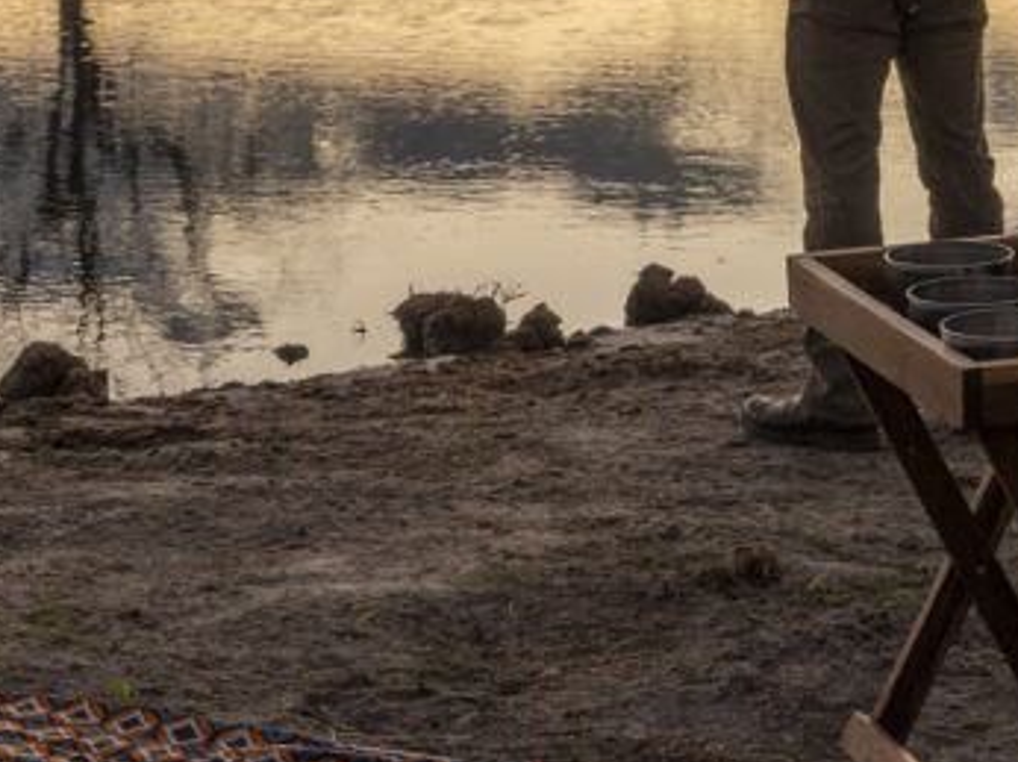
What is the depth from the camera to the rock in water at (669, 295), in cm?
841.4
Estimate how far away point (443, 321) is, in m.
8.10
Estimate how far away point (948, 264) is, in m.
4.07
